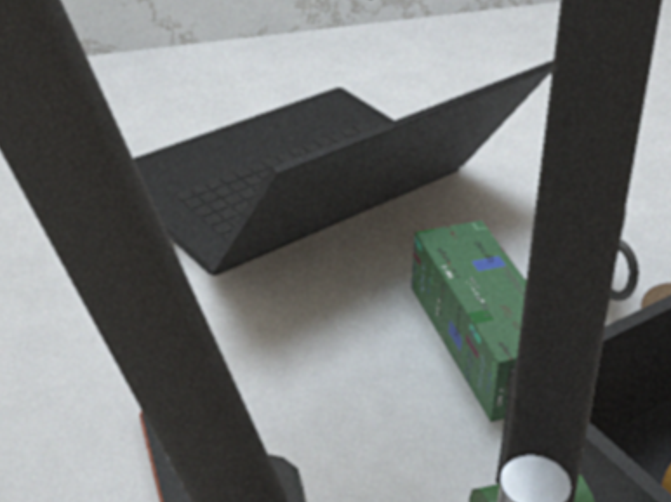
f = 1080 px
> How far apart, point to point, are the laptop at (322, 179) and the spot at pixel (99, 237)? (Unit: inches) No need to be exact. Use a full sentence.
The estimated distance from the spot at pixel (99, 237) to the laptop at (322, 179) is 21 inches.
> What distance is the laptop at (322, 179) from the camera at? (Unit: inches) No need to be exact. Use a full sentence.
Looking through the camera, the laptop at (322, 179) is about 38 inches away.
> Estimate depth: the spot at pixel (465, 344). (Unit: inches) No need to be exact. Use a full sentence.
The camera depth at the spot at pixel (465, 344) is 37 inches.
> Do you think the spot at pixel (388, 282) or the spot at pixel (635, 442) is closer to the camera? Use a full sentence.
The nearer to the camera, of the spot at pixel (388, 282) and the spot at pixel (635, 442), is the spot at pixel (635, 442).
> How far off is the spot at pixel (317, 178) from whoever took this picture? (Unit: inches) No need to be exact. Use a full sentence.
Along the camera's viewing axis, the spot at pixel (317, 178) is 38 inches out.
